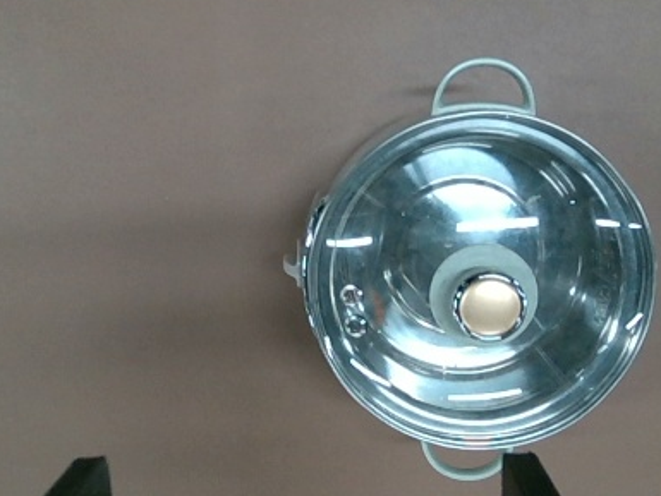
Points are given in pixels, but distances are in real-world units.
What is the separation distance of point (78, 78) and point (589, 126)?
0.452 m

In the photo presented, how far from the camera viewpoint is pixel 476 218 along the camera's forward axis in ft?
1.819

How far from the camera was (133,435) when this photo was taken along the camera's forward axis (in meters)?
0.649

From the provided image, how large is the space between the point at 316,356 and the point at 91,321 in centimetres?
21.4

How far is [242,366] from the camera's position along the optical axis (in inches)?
24.69

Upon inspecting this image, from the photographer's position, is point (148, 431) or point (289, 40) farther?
point (148, 431)

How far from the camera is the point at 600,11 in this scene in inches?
21.42

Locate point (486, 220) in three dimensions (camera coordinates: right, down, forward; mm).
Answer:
(131, -23, 553)

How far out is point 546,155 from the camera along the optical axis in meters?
0.458

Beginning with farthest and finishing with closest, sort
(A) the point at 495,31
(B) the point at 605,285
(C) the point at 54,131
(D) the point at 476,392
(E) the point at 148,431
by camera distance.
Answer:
(E) the point at 148,431 → (C) the point at 54,131 → (A) the point at 495,31 → (D) the point at 476,392 → (B) the point at 605,285

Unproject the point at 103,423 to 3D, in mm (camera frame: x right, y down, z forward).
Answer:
(-217, 168, 649)

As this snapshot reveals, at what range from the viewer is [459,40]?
0.559 metres

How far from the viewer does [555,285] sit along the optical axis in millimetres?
531

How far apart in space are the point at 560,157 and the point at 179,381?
400 mm

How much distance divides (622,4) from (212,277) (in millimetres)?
429

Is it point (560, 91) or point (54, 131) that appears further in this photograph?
point (54, 131)

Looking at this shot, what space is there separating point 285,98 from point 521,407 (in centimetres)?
32.1

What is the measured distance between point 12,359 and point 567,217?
1.715 ft

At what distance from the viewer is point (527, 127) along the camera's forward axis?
0.448 metres

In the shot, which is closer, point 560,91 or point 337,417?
point 560,91

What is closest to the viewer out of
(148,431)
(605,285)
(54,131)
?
(605,285)

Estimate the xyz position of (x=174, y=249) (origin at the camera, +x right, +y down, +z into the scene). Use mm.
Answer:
(-142, 1, 613)

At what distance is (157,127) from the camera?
59.5 cm
